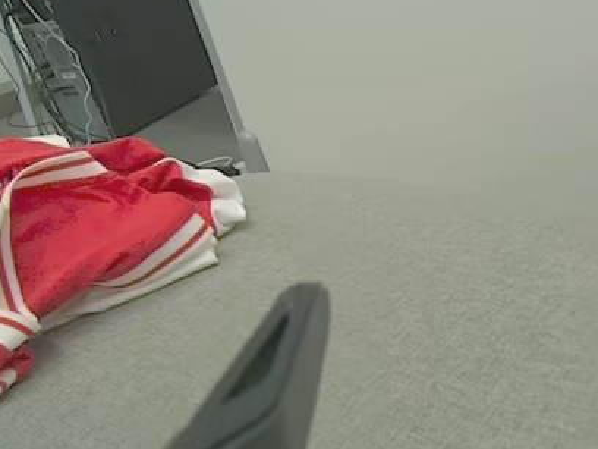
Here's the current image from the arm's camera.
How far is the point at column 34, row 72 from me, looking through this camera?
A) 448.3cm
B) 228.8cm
B
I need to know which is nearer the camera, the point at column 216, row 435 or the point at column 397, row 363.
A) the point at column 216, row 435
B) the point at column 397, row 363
A
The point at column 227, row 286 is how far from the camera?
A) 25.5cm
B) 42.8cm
B
